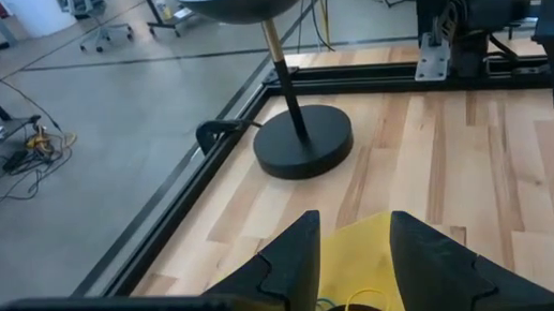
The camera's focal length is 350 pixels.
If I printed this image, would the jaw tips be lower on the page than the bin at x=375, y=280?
No.

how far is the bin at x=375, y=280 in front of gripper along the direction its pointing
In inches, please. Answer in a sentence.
Moving straight along its axis, the tool tip reaches the level of the bin at x=375, y=280 after 7.5 in.

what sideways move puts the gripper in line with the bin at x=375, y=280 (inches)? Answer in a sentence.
I need to move sideways to line up with the bin at x=375, y=280, and the move is 1.6 in right.

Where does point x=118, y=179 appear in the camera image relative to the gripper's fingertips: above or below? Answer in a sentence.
In the camera image, point x=118, y=179 is above the gripper's fingertips.

